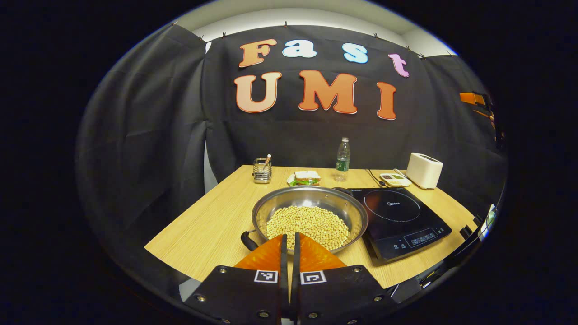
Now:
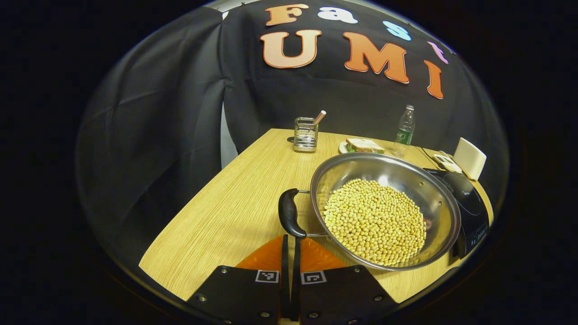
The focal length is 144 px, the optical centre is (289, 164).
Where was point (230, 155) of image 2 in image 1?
[212, 184]
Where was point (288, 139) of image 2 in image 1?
[252, 173]
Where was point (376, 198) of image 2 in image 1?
[299, 211]
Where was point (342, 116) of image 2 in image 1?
[298, 151]
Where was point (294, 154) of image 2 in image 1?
[254, 185]
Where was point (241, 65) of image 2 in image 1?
[219, 109]
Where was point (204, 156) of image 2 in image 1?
[191, 185]
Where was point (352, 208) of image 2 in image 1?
[279, 217]
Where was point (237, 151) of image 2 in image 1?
[217, 182]
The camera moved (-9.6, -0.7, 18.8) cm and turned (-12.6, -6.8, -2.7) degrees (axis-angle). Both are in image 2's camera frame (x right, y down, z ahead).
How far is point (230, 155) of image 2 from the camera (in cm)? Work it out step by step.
Match in image 1: (212, 184)
Lens distortion: too large to triangulate
Estimated depth ≈ 78.2 cm
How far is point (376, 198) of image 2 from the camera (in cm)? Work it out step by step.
Match in image 1: (299, 211)
Lens distortion: too large to triangulate
Estimated depth ≈ 24.1 cm
